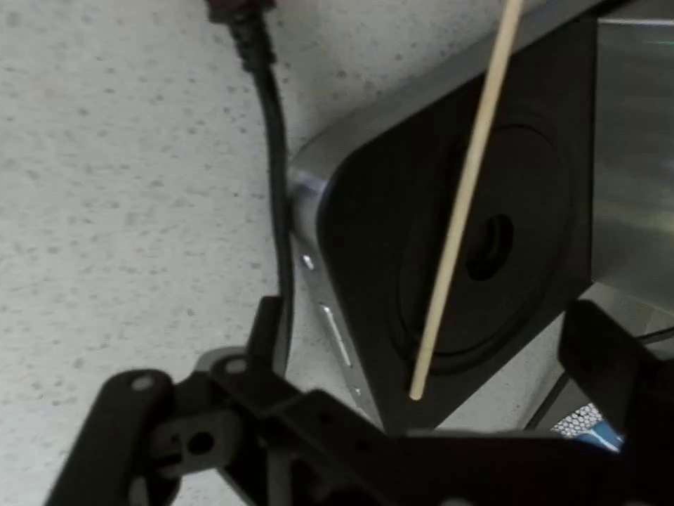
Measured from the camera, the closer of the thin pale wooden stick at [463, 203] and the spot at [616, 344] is the spot at [616, 344].
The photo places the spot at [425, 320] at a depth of 0.241 m.
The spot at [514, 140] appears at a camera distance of 0.238 m.
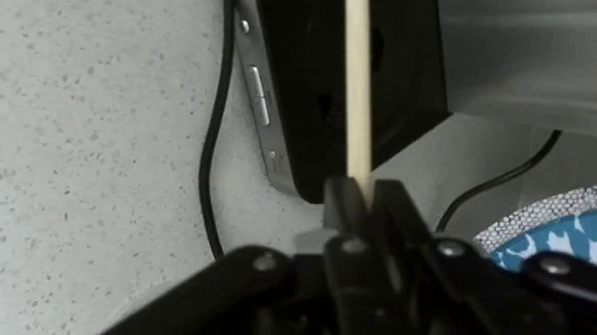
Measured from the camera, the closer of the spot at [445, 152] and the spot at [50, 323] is the spot at [50, 323].
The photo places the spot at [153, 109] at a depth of 0.358 m.
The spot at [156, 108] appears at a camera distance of 0.360 m.
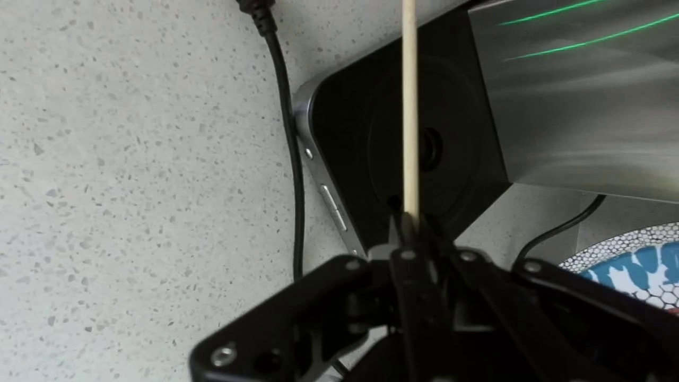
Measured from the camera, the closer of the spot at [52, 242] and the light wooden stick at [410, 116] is the light wooden stick at [410, 116].
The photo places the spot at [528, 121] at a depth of 0.317 m.
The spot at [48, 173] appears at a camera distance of 0.201 m.
